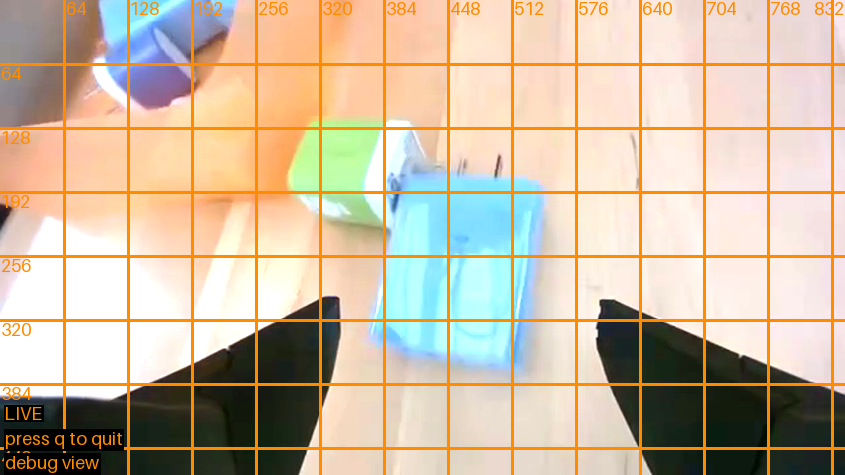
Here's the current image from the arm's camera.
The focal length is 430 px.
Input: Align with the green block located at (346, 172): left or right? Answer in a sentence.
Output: The green block located at (346, 172) is positioned to the gripper's left.
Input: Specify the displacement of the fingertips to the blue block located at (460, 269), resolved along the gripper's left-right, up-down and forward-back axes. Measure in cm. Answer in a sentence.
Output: The fingertips will meet the blue block located at (460, 269) after a gripper-frame move of 0.0 centimeters left, 0.5 centimeters up and 1.8 centimeters forward.
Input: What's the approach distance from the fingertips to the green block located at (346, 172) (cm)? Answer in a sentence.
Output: The remaining forward travel before the fingers are even with the green block located at (346, 172) is 4.7 centimeters.
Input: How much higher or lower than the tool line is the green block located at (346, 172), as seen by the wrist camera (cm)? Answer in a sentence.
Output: The gripper's vertical error to the green block located at (346, 172), expressed in its own frame, is 2.8 centimeters up.
